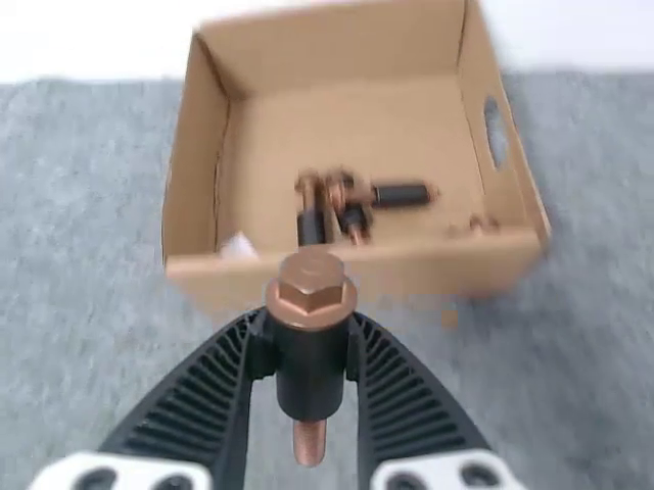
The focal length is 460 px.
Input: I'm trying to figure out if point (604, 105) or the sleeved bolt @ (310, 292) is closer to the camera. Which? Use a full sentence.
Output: Between point (604, 105) and the sleeved bolt @ (310, 292), the lens is nearest to the sleeved bolt @ (310, 292).
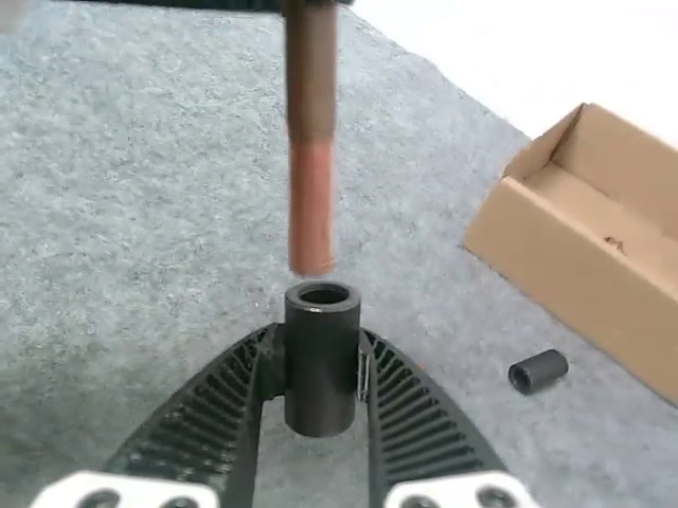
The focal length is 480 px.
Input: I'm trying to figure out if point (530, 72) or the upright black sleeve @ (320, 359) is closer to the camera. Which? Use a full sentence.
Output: Between point (530, 72) and the upright black sleeve @ (320, 359), the lens is nearest to the upright black sleeve @ (320, 359).
